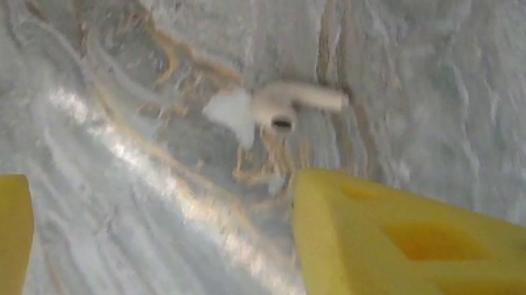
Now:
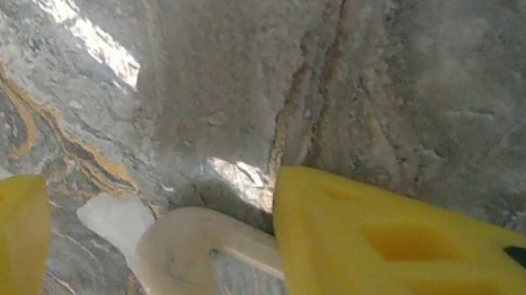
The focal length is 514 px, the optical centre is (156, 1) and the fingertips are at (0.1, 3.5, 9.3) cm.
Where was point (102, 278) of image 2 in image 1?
[220, 153]
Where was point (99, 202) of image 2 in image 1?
[217, 99]
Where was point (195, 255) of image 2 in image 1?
[283, 104]
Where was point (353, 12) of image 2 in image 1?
out of view
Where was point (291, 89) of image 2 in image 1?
[327, 2]
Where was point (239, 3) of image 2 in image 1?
out of view
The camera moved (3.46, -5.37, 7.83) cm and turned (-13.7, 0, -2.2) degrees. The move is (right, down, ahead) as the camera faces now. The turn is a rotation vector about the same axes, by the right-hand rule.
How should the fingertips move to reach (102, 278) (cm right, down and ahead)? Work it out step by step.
Match in image 1: (220, 153)
Lens distortion: small
Without the rotation = (220, 153) rotated by (13.7, 0, 2.2) degrees = (214, 28)
Shift in y = 28 - 278 = -250 px
Pixels from centre = 28 - 1 = 27 px
Depth = (focal length * move down - pixels from centre * move ahead) / shift = (514 * (-5.37) - 27 * 7.83) / (-250) = (-2760.18 - 211.41) / (-250) = -2971.59 / (-250) = 11.9 cm
Right of the camera = (x - centre x) * depth / focal length = (102 - 156) * 11.9 / 514 = -1.3 cm
Down from the camera = (y - centre y) * depth / focal length = (278 - 1) * 11.9 / 514 = 6.4 cm
From the fingertips = (right, down, depth) - fingertips = (-1.3, 6.4, 11.9) - (0.1, 3.5, 9.3) = (-1.4, 2.9, 2.6) cm
Would closing now pinch that exact spot? no
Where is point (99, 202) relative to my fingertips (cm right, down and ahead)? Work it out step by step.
Match in image 1: (217, 99)
Lens distortion: small
Without the rotation = (217, 99) rotated by (13.7, 0, 2.2) degrees = (215, -23)
Shift in y = -23 - 202 = -225 px
Pixels from centre = -23 - 1 = -24 px
Depth = (focal length * move down - pixels from centre * move ahead) / shift = (514 * (-5.37) - (-24) * 7.83) / (-225) = (-2760.18 - (-187.92)) / (-225) = -2572.26 / (-225) = 11.4 cm
Right of the camera = (x - centre x) * depth / focal length = (99 - 156) * 11.4 / 514 = -1.3 cm
Down from the camera = (y - centre y) * depth / focal length = (202 - 1) * 11.4 / 514 = 4.5 cm
From the fingertips = (right, down, depth) - fingertips = (-1.3, 4.5, 11.4) - (0.1, 3.5, 9.3) = (-1.4, 1.0, 2.1) cm
Would closing now pinch that exact spot? maybe
